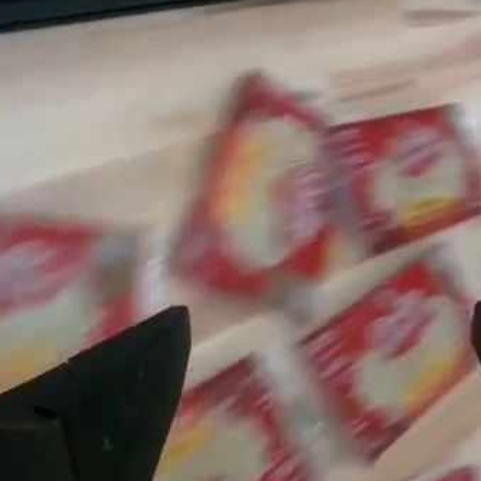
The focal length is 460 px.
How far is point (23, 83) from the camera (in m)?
0.28
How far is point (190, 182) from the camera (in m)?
0.31
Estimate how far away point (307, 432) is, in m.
0.31
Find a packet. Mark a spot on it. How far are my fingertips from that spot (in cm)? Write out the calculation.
Where the fingertips would meet: pixel (330, 326), depth ≈ 11.0 cm
Packet: pixel (407, 163), depth ≈ 39.5 cm
Forward = object depth - fingertip depth = 39.5 - 11.0 = 28.5 cm
Right of the fingertips ≈ 9.3 cm
Down from the fingertips ≈ -9.0 cm
Distance = √(forward² + right² + down²) = √(28.5² + 9.3² + (-9.0)²) = 31.3 cm
